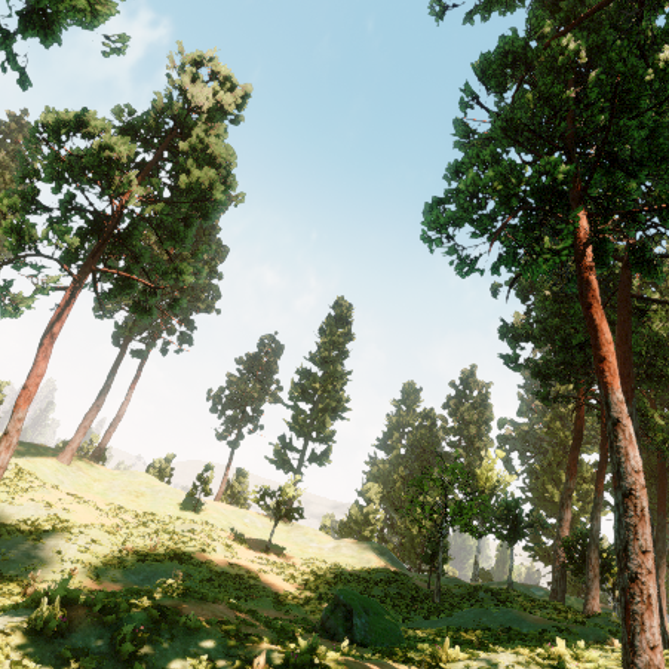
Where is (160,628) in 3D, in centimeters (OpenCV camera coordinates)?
(-371, 621, 1107)

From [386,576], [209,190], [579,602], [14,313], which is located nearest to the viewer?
[14,313]

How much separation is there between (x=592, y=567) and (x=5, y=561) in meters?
28.4

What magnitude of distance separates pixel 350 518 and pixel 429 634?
4086 cm

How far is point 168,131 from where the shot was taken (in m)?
21.6

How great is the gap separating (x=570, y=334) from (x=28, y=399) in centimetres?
2827

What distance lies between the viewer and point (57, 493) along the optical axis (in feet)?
103

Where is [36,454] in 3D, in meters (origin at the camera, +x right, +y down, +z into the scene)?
(-24.10, 9.41, 40.39)

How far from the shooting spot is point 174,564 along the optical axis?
2387 centimetres

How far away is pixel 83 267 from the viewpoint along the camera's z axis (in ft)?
57.8

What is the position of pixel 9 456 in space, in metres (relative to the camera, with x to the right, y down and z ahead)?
(-9.98, 3.62, 15.38)

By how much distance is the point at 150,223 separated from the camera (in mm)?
20012

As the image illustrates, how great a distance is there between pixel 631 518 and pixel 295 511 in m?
30.1

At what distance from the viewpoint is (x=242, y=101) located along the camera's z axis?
23569 millimetres

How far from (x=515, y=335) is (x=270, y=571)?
26147 millimetres

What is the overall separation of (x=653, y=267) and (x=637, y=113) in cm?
485

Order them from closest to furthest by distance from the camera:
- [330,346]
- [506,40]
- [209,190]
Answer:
1. [506,40]
2. [209,190]
3. [330,346]

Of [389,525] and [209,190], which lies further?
[389,525]

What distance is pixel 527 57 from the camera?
12.6 metres

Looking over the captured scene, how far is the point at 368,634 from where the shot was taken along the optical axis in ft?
52.6

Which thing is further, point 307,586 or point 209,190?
point 307,586

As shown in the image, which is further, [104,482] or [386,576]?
[104,482]

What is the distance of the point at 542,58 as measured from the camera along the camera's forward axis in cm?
1340
